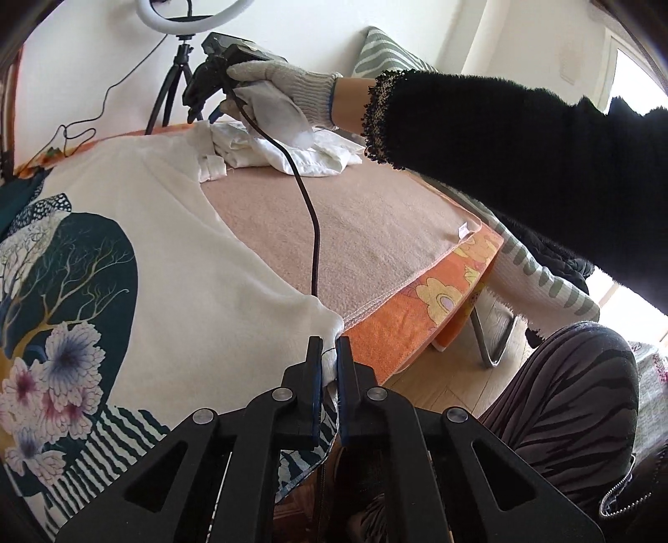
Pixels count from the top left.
Question: How far off is the metal chair leg at (480,340) from whoever took this picture? No need to be exact. Tell me briefly.
Answer: Maybe 59 cm.

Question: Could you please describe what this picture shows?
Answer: A person in a dark fuzzy sleeve and a pale glove holds a corded device over a covered table, while black gripper jaws in the foreground hold the edge of a cream garment with a floral and tree print.

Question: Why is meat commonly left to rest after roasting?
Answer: Resting helps the meat retain its juices when it is carved.

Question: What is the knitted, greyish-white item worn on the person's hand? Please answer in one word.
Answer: Glove

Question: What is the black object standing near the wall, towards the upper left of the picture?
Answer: A small tripod

Question: What depth would a depth sensor at the camera report for the orange floral cloth at (416,316)? No need to be exact. Tell me briefly.
Answer: Close to 19 cm.

Question: the depth at the point at (132,394)? No need to be exact. Tell me briefly.
Answer: Roughly 9 cm.

Question: How far back from the lens is the beige blanket at (355,234)? No need to be exact. Tell me briefly.
Answer: Depth: 24 cm.

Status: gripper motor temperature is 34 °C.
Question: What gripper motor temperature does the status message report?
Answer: 34 °C

